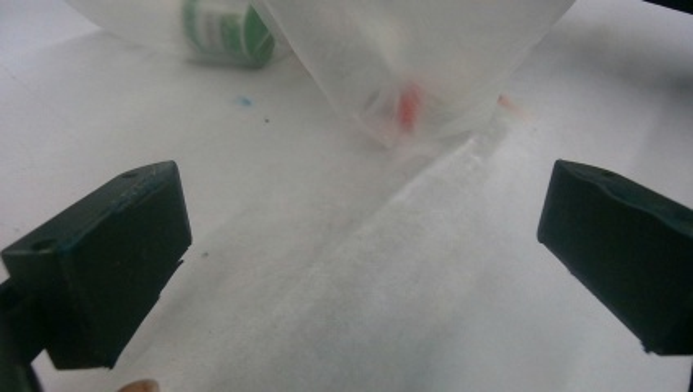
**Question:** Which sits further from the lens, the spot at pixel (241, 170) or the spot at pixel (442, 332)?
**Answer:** spot at pixel (241, 170)

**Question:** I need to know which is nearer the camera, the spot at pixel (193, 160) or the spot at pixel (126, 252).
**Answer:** spot at pixel (126, 252)

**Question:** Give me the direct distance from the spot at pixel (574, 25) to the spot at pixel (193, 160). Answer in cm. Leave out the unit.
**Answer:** 27.0

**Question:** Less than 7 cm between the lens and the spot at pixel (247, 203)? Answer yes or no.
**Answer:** no

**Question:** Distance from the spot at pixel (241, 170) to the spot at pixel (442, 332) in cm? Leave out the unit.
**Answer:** 11.2

